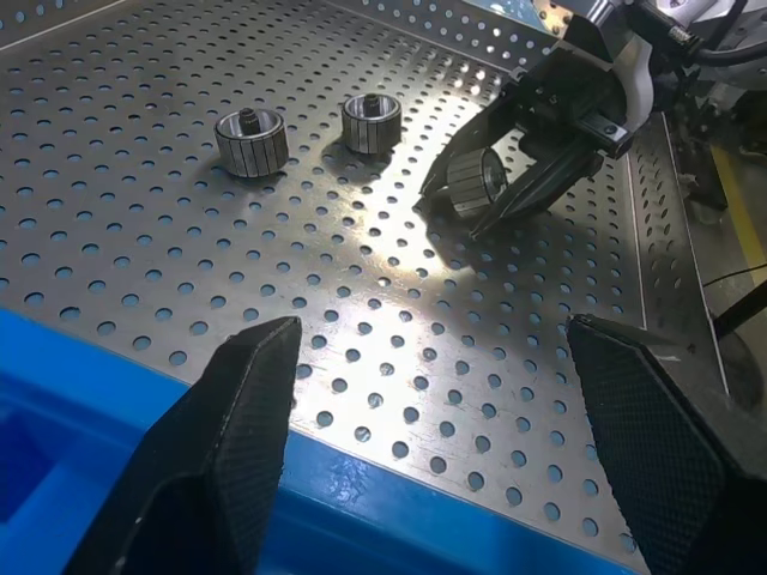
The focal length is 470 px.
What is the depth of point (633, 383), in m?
0.08
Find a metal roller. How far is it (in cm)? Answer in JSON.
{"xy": [252, 138], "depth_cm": 23.5}
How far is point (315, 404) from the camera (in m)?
0.18
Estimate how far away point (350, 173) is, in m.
0.28
